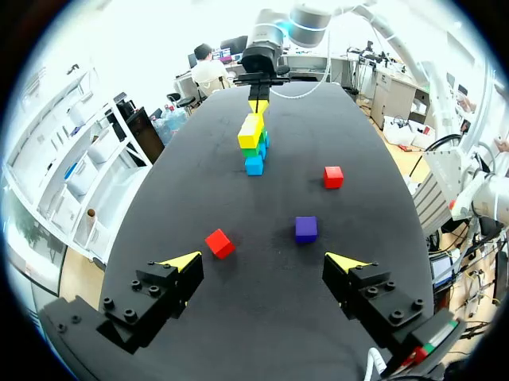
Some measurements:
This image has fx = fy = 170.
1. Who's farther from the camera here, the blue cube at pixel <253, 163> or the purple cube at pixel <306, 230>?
blue cube
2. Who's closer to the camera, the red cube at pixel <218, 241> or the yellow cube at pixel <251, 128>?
red cube
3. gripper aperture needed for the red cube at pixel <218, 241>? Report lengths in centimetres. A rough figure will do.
4
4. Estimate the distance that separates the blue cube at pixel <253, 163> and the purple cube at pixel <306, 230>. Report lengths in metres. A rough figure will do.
0.17
